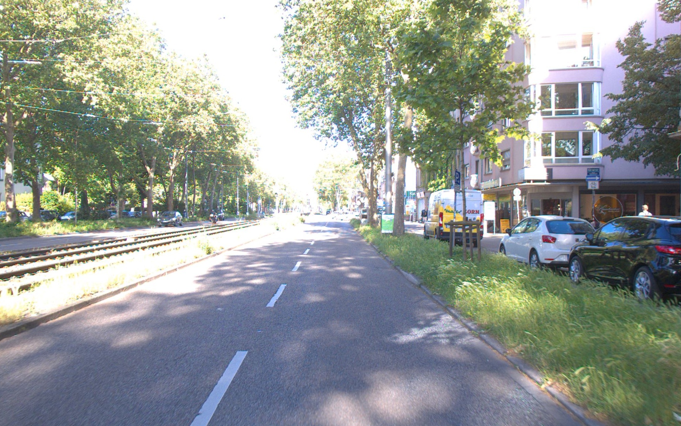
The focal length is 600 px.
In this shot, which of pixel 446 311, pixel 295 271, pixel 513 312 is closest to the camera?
pixel 513 312

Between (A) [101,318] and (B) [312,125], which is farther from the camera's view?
(B) [312,125]

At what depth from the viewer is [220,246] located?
2107 cm

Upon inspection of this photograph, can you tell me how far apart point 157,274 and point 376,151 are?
30.4 meters

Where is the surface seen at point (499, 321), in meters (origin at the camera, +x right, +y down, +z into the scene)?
(2.00, 1.30, 7.48)

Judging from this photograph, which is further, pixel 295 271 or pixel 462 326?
pixel 295 271

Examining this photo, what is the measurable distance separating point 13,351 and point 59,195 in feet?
258

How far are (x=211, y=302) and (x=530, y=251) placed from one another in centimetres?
888

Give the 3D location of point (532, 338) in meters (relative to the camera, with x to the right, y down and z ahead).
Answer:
(2.05, 1.27, 6.33)

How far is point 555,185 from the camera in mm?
36377

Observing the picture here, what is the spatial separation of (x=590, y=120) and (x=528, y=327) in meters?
32.4

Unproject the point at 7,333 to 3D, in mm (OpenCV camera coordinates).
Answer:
(-3884, 1331, 6976)

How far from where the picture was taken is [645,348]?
16.4ft

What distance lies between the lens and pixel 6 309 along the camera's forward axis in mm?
7459

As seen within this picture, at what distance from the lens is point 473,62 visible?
12.9 m

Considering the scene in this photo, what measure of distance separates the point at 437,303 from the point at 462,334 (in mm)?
2537

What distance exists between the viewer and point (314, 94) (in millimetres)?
46708

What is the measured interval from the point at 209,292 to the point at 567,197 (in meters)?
31.0

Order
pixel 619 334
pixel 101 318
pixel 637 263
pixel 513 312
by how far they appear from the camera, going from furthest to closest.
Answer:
pixel 637 263 → pixel 101 318 → pixel 513 312 → pixel 619 334

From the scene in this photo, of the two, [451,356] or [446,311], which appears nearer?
[451,356]

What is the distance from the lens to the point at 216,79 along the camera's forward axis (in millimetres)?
65235

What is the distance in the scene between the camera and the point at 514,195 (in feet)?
119

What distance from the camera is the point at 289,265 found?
54.2 ft
